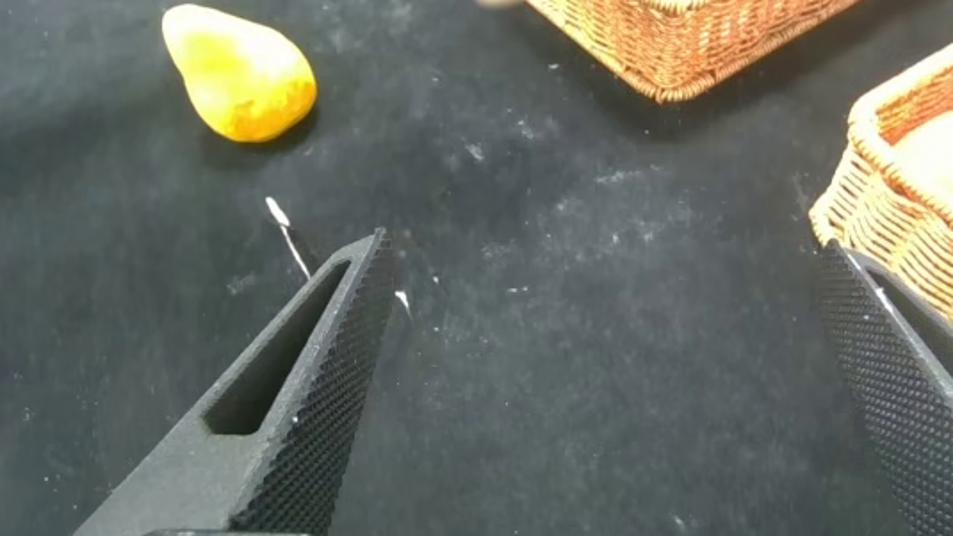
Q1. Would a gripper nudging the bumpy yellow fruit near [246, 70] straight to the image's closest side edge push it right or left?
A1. Left

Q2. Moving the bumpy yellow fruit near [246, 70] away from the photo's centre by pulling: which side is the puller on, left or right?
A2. Left

